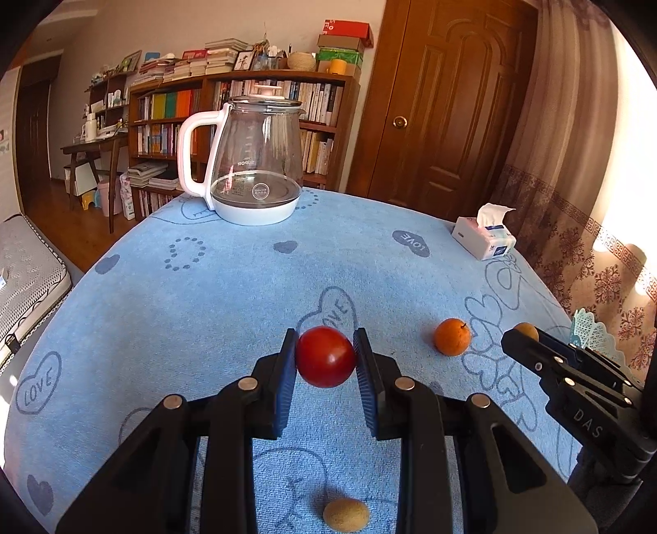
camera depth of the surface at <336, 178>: 1294 millimetres
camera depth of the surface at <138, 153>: 1368 millimetres
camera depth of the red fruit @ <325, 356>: 102 millimetres
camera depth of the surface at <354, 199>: 503 millimetres
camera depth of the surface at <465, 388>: 200 millimetres
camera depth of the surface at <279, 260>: 302 millimetres
